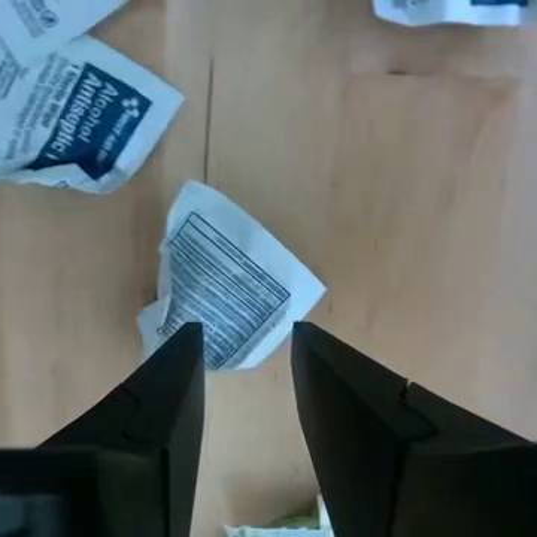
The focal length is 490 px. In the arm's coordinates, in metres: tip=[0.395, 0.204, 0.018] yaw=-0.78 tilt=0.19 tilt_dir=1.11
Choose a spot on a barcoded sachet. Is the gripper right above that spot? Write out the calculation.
Barcoded sachet: pixel (225, 299)
Spot straight below the gripper: (257, 326)
Error right in the image ≈ -0.008 m
Error up in the image ≈ 0.008 m
Image right, in the arm's axes = (cos(yaw), sin(yaw)) = (cos(-0.78), sin(-0.78)) = (0.711, -0.703)
Image up, in the arm's axes = (-sin(yaw), cos(yaw)) = (0.703, 0.711)
Move = error right × image right + error up × image up = -0.008 × (0.711, -0.703) + 0.008 × (0.703, 0.711) = (0.000, 0.011) m
Target = tip + move = (0.395, 0.204) + (0.000, 0.011) = (0.395, 0.215) m
Length of the move = √(0.000² + 0.011²) = 0.011 m
Lined up (within 0.02 m)? 0.011 < 0.02, so yes
